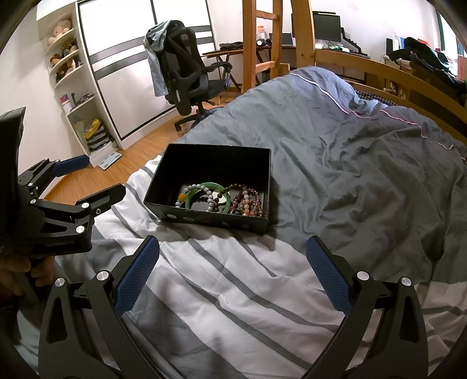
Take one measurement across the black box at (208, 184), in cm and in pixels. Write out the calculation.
Actual size ~ 12.8 cm
Endpoints: (205, 225), (211, 144)
Apparent size = sqrt((211 - 205)**2 + (225 - 144)**2) = 81 px
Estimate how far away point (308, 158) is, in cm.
30.5
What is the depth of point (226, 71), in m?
1.388
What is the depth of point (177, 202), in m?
0.293
